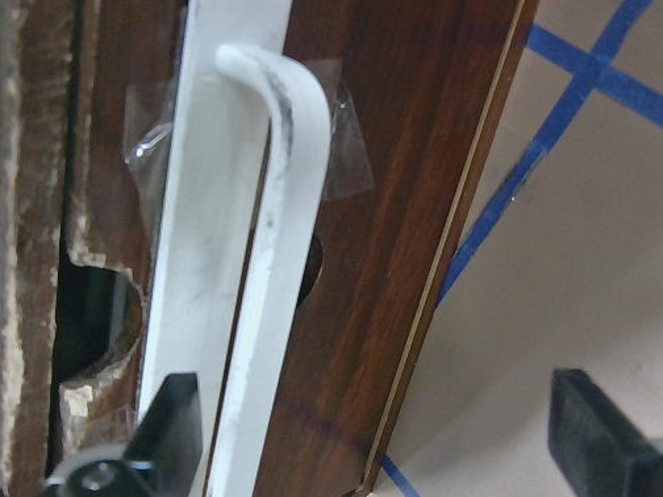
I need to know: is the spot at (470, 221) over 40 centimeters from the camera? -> No.
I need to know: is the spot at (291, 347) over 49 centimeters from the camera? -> No.
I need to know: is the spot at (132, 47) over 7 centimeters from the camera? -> Yes.
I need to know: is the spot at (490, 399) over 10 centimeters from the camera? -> Yes.
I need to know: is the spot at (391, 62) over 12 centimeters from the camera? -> Yes.
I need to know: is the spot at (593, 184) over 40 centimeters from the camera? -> No.
